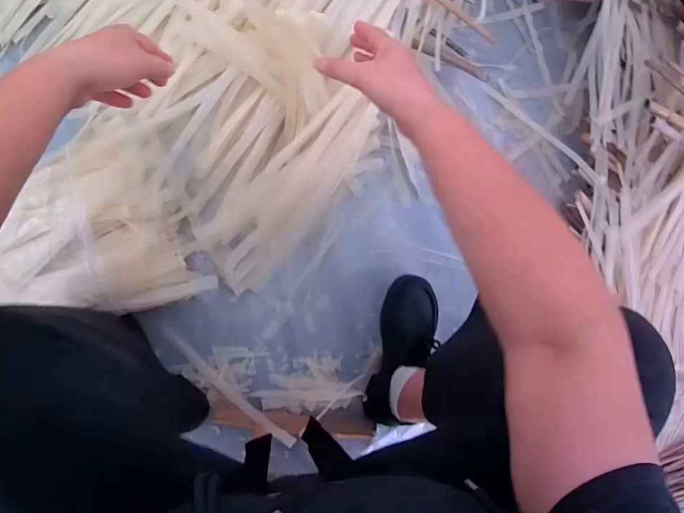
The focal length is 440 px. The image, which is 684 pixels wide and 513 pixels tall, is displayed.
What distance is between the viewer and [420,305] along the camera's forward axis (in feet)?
2.261

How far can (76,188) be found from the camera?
0.501 metres

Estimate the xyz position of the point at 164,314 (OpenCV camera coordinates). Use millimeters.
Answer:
(-268, 94, 629)

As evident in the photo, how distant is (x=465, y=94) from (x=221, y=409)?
70.0cm

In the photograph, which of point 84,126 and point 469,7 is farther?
point 469,7

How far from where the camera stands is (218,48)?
56.0 centimetres

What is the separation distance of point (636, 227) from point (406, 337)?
20.14 inches

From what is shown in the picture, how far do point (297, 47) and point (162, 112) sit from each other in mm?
225

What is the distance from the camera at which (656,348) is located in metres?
0.314

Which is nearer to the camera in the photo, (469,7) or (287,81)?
(287,81)

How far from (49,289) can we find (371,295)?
1.603 ft

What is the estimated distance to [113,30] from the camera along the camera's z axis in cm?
25.1

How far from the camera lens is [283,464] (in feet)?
2.220

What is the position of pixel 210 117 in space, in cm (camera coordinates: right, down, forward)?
(-19.1, -20.1, 59.6)

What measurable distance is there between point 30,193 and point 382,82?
48.5 centimetres

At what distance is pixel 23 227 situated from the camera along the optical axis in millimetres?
474

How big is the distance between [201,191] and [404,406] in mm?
438

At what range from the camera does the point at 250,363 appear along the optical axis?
674 mm

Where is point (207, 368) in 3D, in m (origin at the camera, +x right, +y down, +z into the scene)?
(-0.206, 0.181, 0.653)

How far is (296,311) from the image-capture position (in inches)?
27.05
